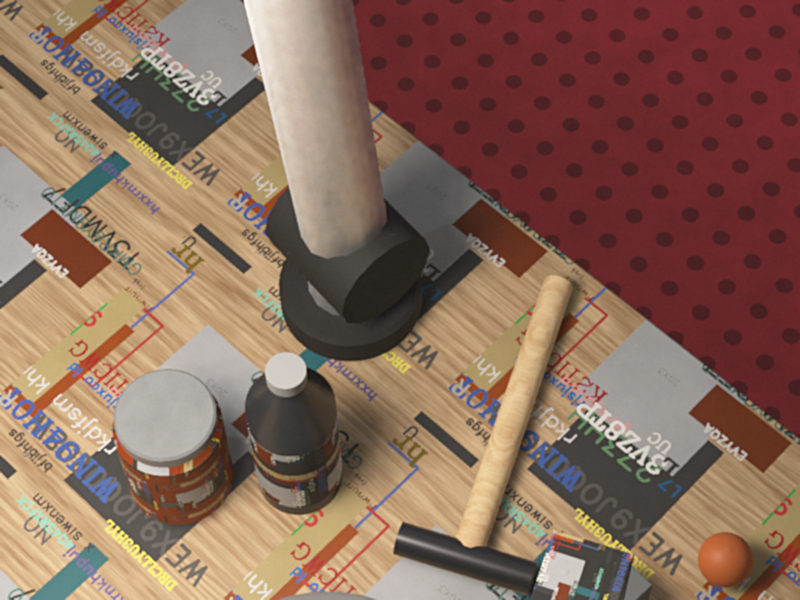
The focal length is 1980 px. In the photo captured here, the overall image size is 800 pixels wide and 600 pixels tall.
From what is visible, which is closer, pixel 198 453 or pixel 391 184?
pixel 198 453

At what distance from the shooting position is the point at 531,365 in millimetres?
1620

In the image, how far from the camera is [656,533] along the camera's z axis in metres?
1.57

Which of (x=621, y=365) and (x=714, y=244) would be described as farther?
(x=714, y=244)

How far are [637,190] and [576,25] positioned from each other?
0.939ft

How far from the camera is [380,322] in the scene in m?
1.63

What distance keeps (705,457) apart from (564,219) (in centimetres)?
106.5

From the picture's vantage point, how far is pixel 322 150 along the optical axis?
1.40 m

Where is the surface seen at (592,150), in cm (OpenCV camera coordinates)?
(26.2, -20.3, 269.8)

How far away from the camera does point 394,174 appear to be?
1.74m

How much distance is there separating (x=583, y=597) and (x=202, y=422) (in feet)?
1.20

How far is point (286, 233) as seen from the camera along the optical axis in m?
1.57

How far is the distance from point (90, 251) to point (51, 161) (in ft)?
0.34

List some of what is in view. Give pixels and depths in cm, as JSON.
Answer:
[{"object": "jar", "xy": [173, 446], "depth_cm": 148.4}, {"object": "ball", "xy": [725, 559], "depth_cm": 151.7}]

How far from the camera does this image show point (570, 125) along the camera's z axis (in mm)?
2718

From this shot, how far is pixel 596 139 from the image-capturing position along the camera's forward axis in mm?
2706

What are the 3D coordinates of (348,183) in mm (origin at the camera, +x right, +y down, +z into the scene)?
(-38, -85, 1452)

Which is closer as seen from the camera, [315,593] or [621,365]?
[315,593]
